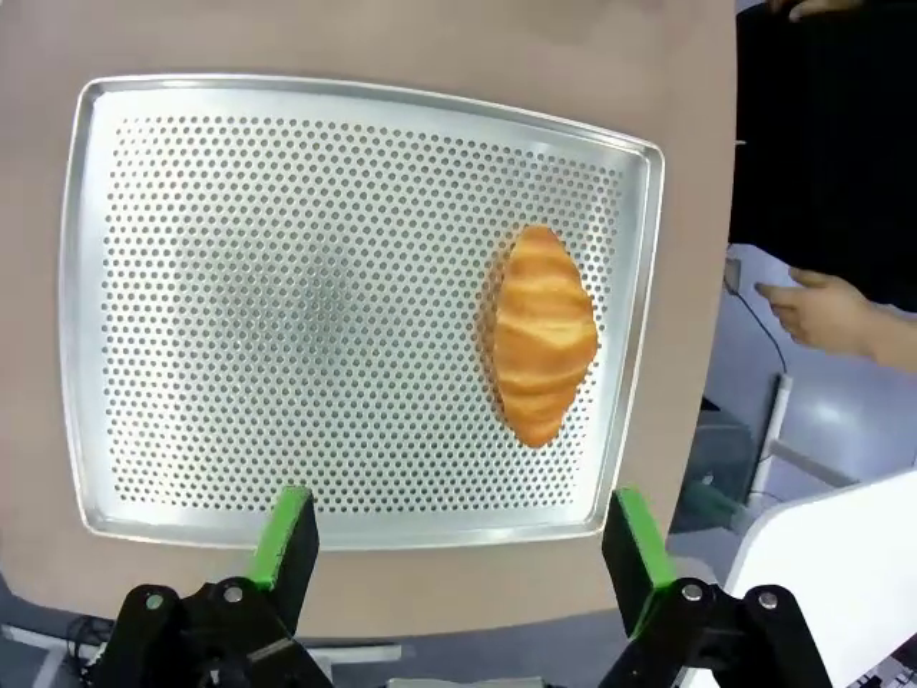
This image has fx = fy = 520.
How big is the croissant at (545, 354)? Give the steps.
Real size ≈ 14.2 cm
Edges: (545, 227), (545, 443)
Size in the image = 443 − 227 = 216 px
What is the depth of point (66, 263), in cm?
25.9
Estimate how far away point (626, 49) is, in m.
0.33
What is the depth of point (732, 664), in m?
0.08
